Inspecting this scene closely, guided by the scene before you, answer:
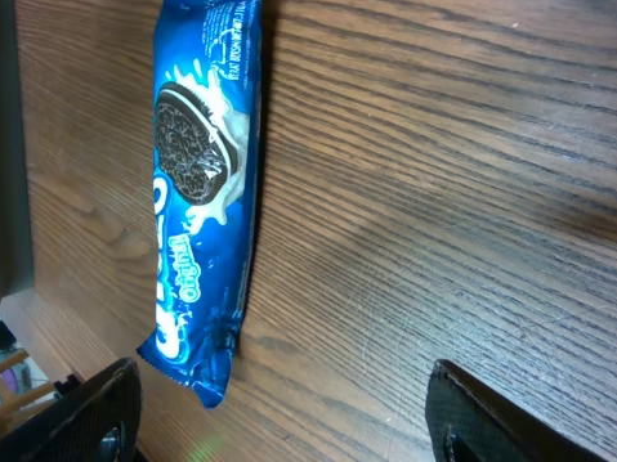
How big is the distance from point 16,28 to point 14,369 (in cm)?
271.5

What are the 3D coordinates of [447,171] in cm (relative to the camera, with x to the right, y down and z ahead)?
(4.4, -1.9, 13.6)

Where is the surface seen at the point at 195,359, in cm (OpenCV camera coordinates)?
(-5.5, 6.2, 20.0)

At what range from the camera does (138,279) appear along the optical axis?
27.1 centimetres

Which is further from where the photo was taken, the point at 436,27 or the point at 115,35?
the point at 115,35

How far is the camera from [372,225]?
0.157m

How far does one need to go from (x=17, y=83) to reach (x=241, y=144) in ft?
0.852

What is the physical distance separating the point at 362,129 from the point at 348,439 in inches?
5.42

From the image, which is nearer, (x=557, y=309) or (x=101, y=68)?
(x=557, y=309)

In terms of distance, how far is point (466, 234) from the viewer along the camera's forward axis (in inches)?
5.42

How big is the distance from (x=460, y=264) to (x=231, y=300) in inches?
4.08

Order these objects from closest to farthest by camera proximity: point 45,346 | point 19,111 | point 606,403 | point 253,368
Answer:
point 606,403, point 253,368, point 19,111, point 45,346

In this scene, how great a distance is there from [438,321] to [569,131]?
0.238 feet

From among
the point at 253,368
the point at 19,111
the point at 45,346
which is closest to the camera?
the point at 253,368

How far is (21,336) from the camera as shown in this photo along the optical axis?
1.560 feet

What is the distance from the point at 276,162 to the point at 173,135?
44 millimetres

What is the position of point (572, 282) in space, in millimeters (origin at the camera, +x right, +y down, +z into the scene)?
(75, 15, 123)

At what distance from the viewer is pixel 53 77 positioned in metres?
0.275

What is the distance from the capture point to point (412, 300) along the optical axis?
0.508 feet

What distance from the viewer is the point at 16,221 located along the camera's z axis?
1.172 ft

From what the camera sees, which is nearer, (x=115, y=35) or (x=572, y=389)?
(x=572, y=389)

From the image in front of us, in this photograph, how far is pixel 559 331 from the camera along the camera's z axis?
0.128m

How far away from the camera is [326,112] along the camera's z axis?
0.157 metres
